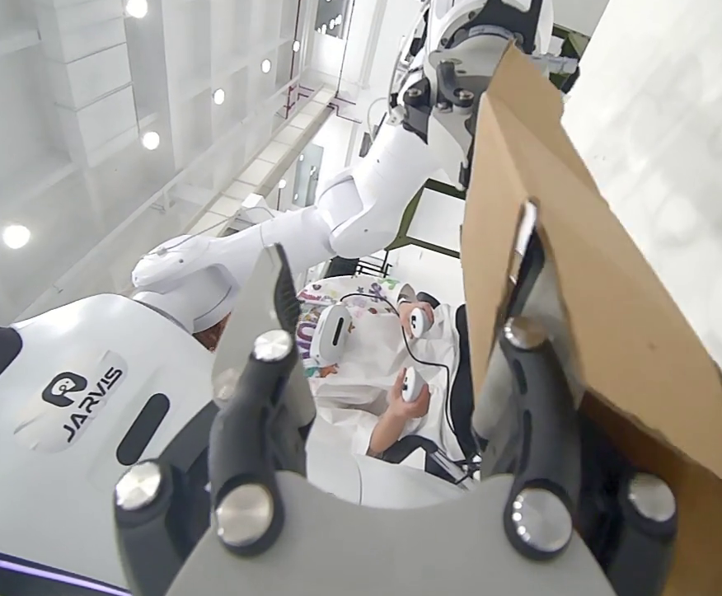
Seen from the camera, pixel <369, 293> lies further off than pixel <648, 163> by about 801 mm.
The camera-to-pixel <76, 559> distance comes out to 366 mm.
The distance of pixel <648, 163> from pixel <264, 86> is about 7128 mm.
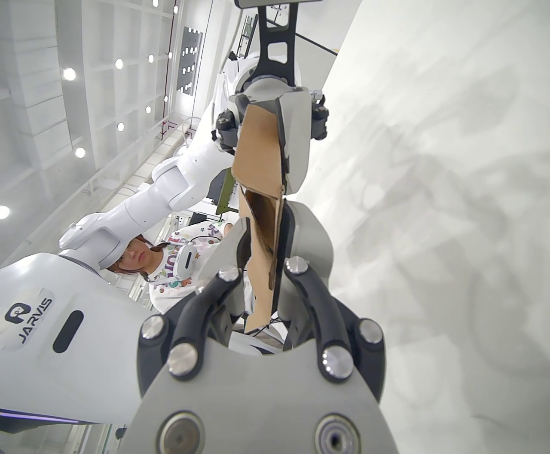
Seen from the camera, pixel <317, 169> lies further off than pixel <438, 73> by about 259 mm.
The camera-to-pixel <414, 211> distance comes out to 218 mm.
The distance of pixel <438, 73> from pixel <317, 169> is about 277 mm.
